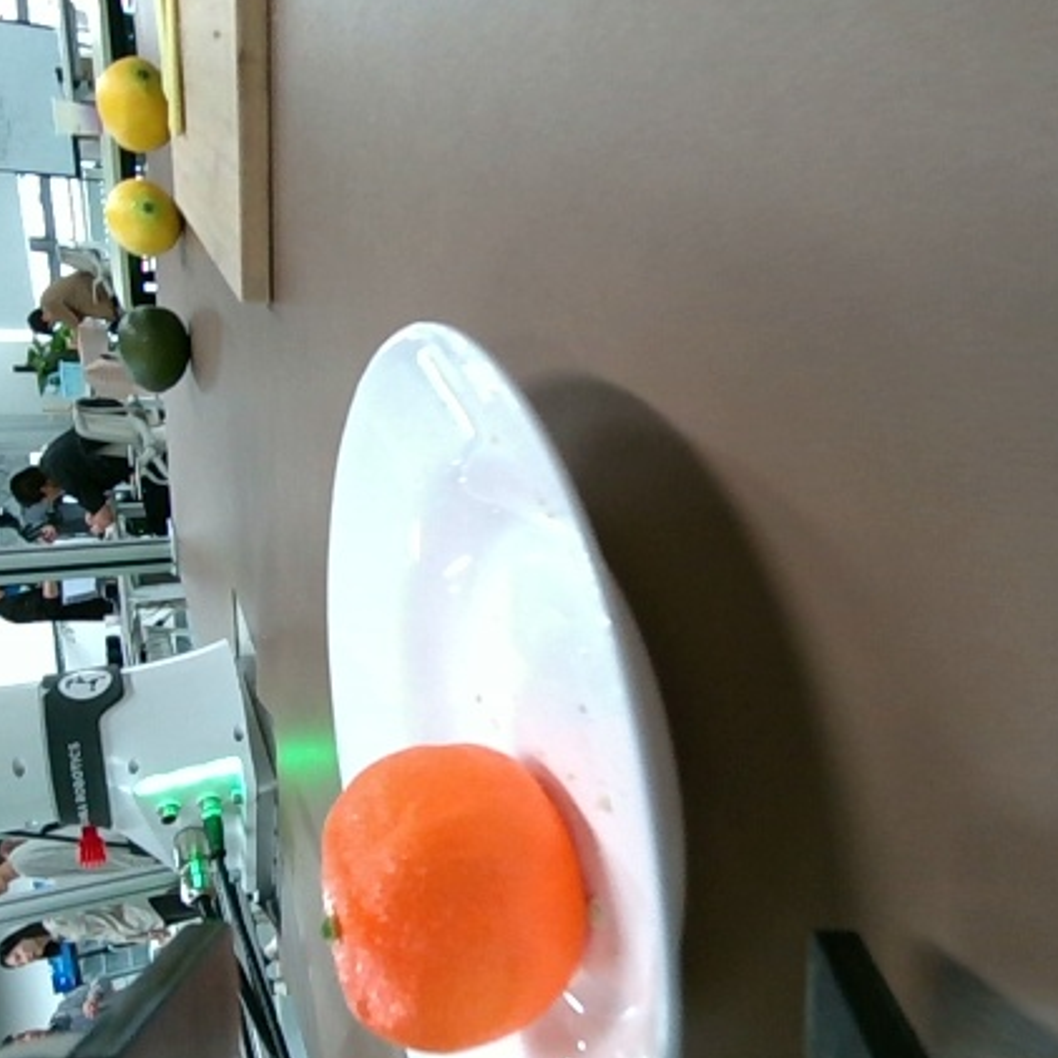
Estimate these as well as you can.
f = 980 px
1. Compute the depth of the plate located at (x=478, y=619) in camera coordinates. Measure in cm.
27 cm
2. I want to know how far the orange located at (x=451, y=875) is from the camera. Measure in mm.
214 mm
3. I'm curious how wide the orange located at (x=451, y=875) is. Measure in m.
0.06 m
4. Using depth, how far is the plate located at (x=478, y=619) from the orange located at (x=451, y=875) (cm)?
8 cm
